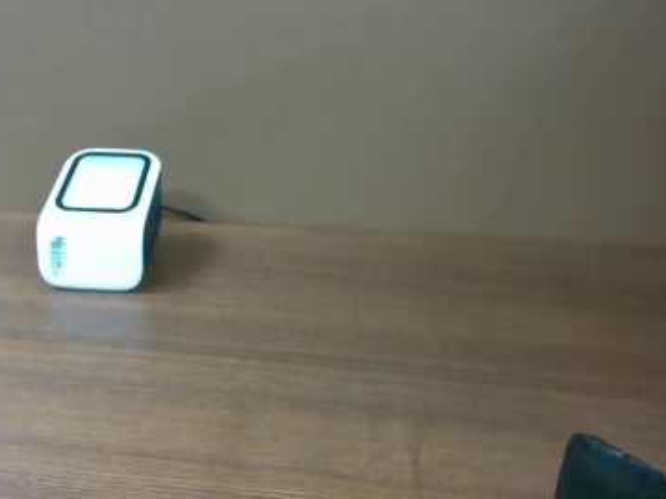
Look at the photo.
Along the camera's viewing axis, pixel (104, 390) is 0.379 m out.
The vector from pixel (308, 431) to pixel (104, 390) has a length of 0.135 m.
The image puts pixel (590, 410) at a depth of 0.404 m.
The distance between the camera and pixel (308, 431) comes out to 0.363 m.
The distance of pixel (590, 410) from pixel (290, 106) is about 0.361 m.
